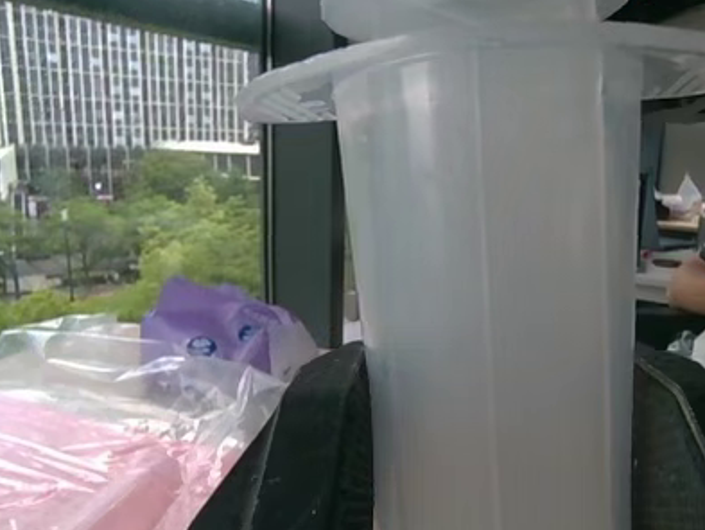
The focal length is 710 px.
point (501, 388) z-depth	8 cm.
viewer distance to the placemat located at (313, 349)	Not in view.
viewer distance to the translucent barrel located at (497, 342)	8 cm.
